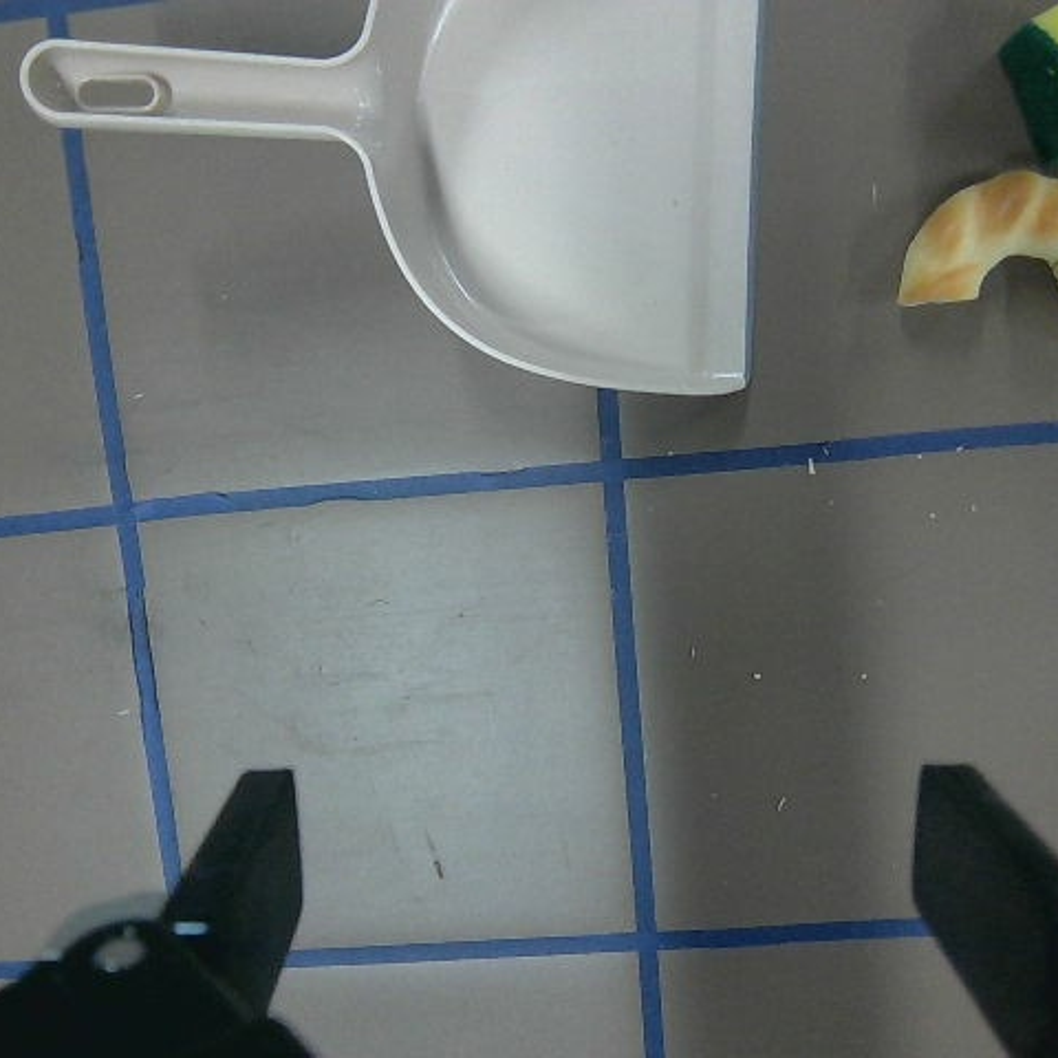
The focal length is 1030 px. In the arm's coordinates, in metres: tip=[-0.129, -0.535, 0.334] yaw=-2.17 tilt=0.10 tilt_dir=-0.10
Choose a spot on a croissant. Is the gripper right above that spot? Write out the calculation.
Croissant: pixel (1012, 214)
Spot straight below the gripper: (608, 523)
Gap right in the image ≈ 0.171 m
Gap up in the image ≈ 0.131 m
Image right, in the arm's axes = (cos(yaw), sin(yaw)) = (cos(-2.17), sin(-2.17)) = (-0.564, -0.826)
Image up, in the arm's axes = (-sin(yaw), cos(yaw)) = (0.826, -0.564)
Move = gap right × image right + gap up × image up = 0.171 × (-0.564, -0.826) + 0.131 × (0.826, -0.564) = (0.012, -0.215) m
Target = tip + move = (-0.129, -0.535) + (0.012, -0.215) = (-0.117, -0.750) m
Distance to move = √(0.012² + (-0.215)²) = 0.215 m
Lined up (within 0.02 m)? 0.215 ≥ 0.02, so no
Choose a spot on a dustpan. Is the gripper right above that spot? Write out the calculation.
Dustpan: pixel (552, 148)
Spot straight below the gripper: (608, 523)
Gap right in the image ≈ -0.023 m
Gap up in the image ≈ 0.171 m
Image right, in the arm's axes = (cos(yaw), sin(yaw)) = (cos(-2.17), sin(-2.17)) = (-0.564, -0.826)
Image up, in the arm's axes = (-sin(yaw), cos(yaw)) = (0.826, -0.564)
Move = gap right × image right + gap up × image up = -0.023 × (-0.564, -0.826) + 0.171 × (0.826, -0.564) = (0.154, -0.077) m
Target = tip + move = (-0.129, -0.535) + (0.154, -0.077) = (0.025, -0.612) m
Distance to move = √(0.154² + (-0.077)²) = 0.172 m
Lined up (within 0.02 m)? 0.172 ≥ 0.02, so no
